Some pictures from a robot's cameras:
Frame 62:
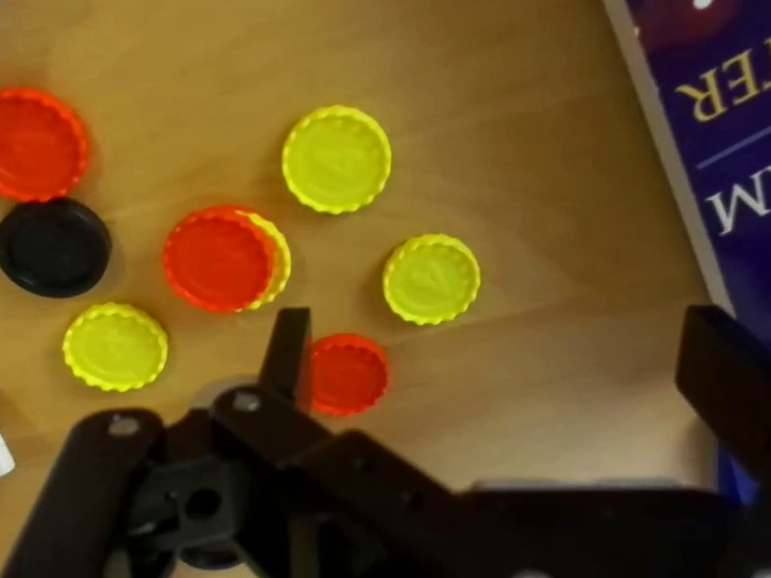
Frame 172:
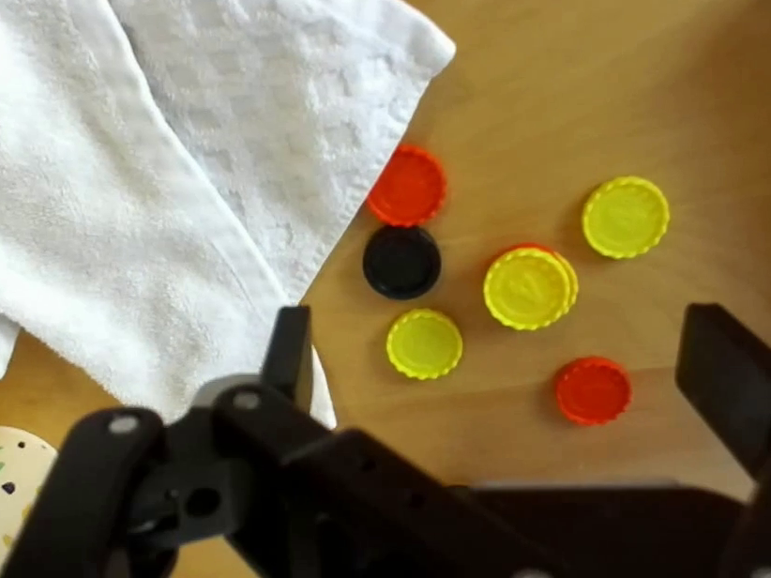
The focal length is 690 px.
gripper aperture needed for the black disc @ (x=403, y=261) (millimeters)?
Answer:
31 millimetres.
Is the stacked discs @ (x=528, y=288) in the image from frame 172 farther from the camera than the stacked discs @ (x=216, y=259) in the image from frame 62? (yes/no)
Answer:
Yes.
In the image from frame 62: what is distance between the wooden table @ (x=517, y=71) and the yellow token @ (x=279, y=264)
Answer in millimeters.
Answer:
90 millimetres.
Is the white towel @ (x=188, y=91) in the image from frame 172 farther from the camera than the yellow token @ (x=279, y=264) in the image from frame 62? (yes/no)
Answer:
Yes.
